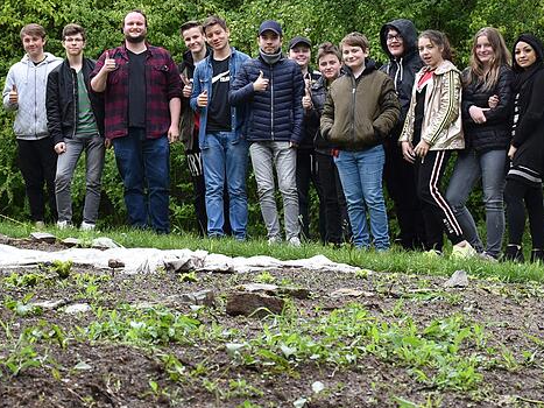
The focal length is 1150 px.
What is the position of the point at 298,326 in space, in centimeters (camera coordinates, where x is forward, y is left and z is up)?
(466, -11, -50)

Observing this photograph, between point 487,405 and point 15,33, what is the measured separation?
53.6 ft

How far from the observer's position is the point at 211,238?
33.1 ft

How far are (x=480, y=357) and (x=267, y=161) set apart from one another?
638 cm

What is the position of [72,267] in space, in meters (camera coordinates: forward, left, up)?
(6.74, 1.17, -0.37)

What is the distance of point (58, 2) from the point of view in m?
18.4

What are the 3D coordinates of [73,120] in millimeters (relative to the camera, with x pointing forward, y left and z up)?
(11175, 1935, 815)

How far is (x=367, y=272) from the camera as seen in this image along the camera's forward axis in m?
7.22

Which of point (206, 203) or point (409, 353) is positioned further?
point (206, 203)

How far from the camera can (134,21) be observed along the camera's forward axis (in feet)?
36.0

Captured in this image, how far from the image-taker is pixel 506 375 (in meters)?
4.21

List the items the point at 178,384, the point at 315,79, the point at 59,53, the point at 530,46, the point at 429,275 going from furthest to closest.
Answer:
the point at 59,53
the point at 315,79
the point at 530,46
the point at 429,275
the point at 178,384

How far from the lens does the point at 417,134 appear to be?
31.7 ft

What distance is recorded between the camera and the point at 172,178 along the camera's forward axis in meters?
16.9

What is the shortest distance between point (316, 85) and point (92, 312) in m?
6.38

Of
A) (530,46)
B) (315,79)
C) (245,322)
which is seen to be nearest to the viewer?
(245,322)

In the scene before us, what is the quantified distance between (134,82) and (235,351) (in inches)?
282

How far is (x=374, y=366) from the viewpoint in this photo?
4152 millimetres

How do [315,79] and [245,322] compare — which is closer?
[245,322]

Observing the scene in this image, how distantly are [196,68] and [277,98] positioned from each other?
40.6 inches

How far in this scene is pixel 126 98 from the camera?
10.8 metres

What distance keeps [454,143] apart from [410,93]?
0.98m
